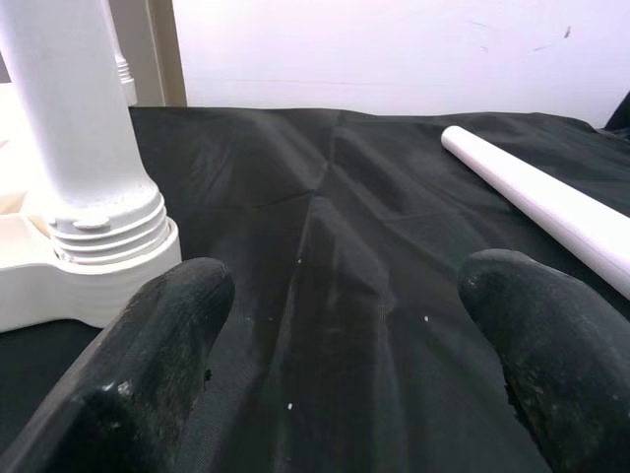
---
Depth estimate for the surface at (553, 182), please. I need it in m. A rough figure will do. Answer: 0.25 meters
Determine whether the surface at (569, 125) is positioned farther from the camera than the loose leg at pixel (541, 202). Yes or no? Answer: yes
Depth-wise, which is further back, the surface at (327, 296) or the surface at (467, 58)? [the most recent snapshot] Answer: the surface at (467, 58)
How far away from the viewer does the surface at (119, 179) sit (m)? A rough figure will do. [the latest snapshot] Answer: 0.16 meters
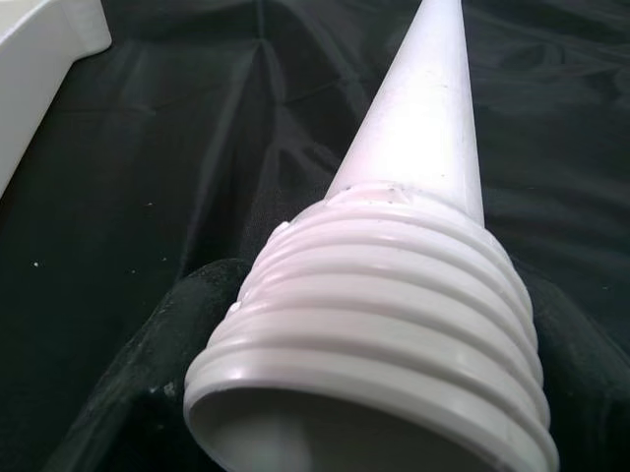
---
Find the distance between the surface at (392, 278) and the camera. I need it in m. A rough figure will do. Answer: 0.05 meters
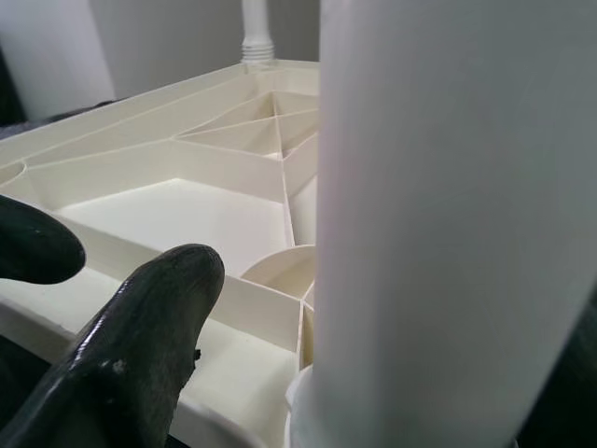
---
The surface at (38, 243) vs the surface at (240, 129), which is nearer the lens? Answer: the surface at (38, 243)
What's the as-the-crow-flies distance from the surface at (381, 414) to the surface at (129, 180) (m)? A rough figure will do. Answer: 0.25 meters
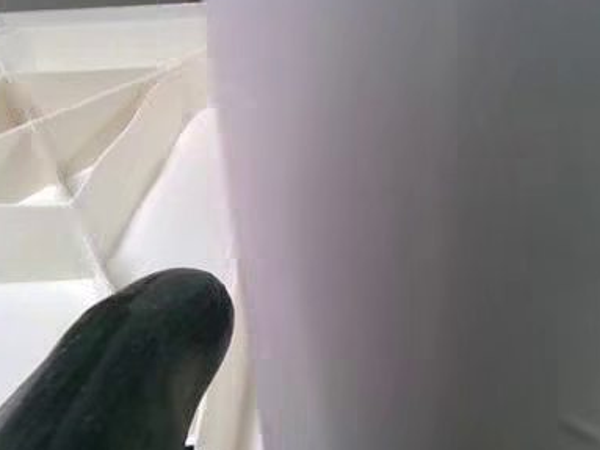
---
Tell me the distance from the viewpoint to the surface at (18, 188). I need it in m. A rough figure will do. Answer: 0.27 meters
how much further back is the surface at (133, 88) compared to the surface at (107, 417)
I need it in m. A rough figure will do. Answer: 0.24 meters
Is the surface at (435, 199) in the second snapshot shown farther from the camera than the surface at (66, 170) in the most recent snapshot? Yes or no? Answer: no
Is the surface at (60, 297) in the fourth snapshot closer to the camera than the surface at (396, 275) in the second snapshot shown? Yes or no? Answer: no
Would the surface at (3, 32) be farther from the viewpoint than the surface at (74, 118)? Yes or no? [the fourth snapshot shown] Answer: yes
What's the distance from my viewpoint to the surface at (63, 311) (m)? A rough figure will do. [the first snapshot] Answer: 0.17 meters
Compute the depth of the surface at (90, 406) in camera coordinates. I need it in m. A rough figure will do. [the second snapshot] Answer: 0.05 meters
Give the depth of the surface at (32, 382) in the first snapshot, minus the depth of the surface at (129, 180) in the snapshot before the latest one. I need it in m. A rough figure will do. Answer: -0.12 meters
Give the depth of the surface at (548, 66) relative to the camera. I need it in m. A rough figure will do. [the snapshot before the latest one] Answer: 0.04 meters
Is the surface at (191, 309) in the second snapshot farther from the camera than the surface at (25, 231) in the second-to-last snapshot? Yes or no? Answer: no
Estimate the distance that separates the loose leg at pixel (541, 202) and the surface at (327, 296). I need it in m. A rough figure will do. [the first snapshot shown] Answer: 0.15 meters
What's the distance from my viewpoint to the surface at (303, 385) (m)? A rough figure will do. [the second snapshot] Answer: 0.05 meters
